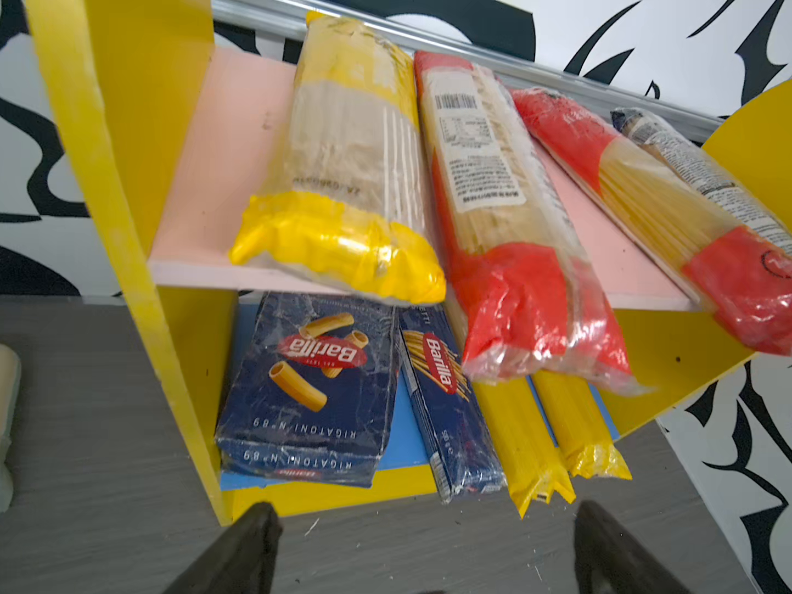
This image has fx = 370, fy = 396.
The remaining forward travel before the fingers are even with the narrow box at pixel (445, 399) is 261 mm.
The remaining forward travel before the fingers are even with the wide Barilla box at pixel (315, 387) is 221 mm.
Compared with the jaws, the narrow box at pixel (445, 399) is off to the right.
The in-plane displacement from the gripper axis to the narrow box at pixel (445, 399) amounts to 31 mm right and 171 mm down.
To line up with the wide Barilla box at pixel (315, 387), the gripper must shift left.
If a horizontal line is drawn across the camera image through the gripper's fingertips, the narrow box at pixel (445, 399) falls above it.
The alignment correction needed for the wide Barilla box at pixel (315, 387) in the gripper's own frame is 96 mm left and 124 mm down.
